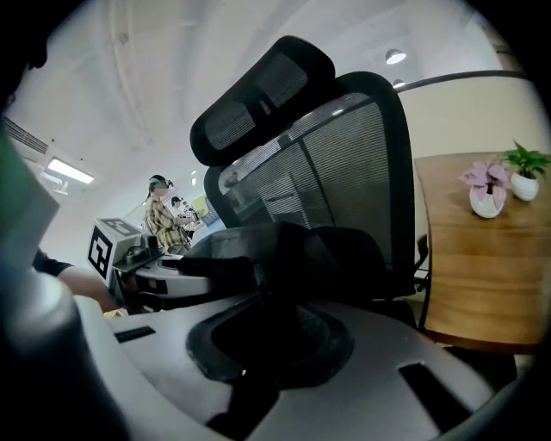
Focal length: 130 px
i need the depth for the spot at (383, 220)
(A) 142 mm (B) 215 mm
(B) 215 mm
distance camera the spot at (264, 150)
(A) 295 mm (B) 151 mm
(A) 295 mm
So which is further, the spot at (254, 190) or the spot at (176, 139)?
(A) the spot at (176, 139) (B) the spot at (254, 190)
(A) the spot at (176, 139)
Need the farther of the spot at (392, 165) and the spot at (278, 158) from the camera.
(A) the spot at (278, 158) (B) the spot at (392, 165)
(A) the spot at (278, 158)
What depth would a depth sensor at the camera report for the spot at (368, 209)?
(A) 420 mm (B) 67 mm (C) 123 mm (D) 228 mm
(D) 228 mm
